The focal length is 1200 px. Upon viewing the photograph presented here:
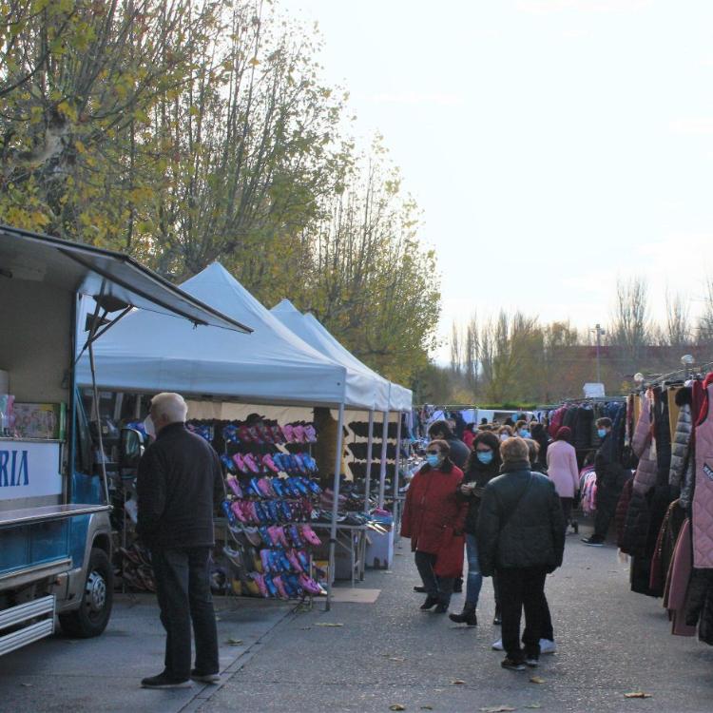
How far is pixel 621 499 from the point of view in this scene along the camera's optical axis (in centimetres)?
1243

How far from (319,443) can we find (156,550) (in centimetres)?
977

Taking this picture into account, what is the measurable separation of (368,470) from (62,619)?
20.8ft

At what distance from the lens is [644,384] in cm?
1261

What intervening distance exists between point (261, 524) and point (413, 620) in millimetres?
1776

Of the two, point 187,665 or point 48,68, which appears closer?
point 187,665

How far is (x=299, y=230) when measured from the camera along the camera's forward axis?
27.7 metres

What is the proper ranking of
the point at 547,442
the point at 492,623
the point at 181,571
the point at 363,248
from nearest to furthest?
the point at 181,571
the point at 492,623
the point at 547,442
the point at 363,248

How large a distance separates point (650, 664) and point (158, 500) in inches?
154

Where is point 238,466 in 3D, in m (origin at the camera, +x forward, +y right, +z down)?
(11.66, -1.15, 1.06)

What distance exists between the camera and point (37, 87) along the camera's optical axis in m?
14.6

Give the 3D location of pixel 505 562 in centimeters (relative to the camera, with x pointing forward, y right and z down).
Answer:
(835, 103, 143)

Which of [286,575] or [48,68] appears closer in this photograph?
[286,575]

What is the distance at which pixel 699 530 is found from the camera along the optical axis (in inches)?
322

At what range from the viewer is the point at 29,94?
13484 millimetres

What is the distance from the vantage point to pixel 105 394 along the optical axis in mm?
16984

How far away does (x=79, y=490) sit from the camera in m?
9.09

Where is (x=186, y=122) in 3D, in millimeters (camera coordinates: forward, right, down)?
(23625, -3330, -4599)

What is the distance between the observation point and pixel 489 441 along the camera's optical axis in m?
10.6

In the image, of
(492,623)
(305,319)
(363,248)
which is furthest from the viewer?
(363,248)

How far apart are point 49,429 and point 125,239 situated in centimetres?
1279

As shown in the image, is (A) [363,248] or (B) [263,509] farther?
(A) [363,248]

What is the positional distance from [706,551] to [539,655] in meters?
1.58
